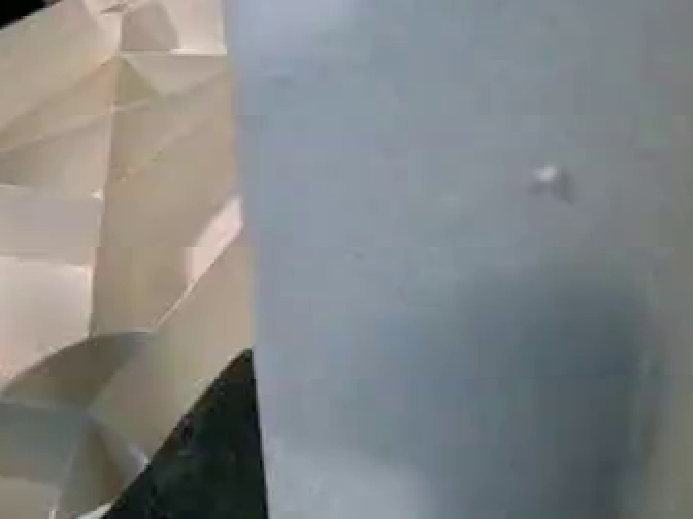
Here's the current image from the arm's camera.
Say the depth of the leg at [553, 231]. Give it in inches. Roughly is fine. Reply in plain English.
I'd estimate 2 inches.
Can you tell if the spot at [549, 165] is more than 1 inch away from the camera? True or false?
True
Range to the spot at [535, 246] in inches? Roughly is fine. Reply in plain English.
About 2 inches.
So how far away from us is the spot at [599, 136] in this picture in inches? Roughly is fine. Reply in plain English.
The spot at [599, 136] sits about 2 inches away.
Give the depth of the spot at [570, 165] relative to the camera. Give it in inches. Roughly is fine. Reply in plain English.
Estimated at 2 inches.
